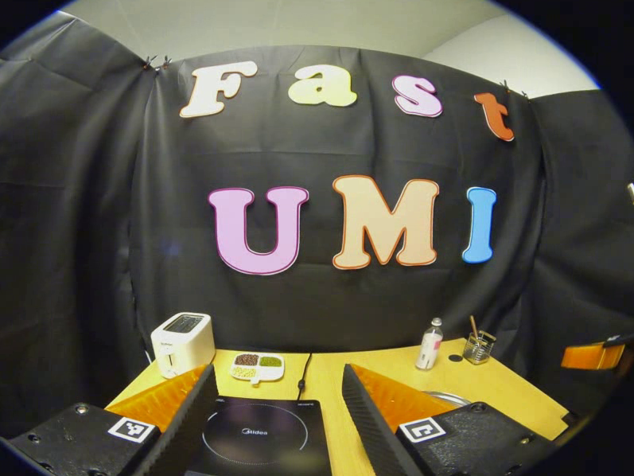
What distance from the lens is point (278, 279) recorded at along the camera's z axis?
0.74 meters

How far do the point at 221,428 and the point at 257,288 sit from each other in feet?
1.58

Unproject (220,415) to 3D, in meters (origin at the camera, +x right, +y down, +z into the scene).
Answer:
(-0.173, 0.389, 0.352)

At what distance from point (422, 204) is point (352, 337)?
1.726 ft

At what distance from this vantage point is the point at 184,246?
72.1cm

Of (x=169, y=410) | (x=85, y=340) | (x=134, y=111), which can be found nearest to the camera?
(x=169, y=410)

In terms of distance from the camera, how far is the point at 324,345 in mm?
752

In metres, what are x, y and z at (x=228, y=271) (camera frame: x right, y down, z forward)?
(-0.269, 0.116, 0.736)

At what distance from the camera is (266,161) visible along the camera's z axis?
72.4cm

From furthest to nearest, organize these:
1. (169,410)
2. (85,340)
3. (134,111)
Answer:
(134,111), (85,340), (169,410)

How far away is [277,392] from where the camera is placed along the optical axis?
0.52m

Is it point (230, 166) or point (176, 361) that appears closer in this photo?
point (176, 361)

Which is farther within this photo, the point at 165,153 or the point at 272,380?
the point at 165,153

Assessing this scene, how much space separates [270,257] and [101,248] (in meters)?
0.55

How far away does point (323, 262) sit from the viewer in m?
0.74

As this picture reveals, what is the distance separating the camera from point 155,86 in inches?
27.63

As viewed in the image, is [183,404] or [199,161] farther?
[199,161]

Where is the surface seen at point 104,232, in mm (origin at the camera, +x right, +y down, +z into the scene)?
(-660, -34, 595)

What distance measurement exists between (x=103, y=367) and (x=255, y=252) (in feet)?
2.28

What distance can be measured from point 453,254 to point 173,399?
0.84 m

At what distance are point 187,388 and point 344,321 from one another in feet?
2.32

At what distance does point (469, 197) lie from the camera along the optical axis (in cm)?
74.0

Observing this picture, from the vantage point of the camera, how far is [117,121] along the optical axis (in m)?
0.57
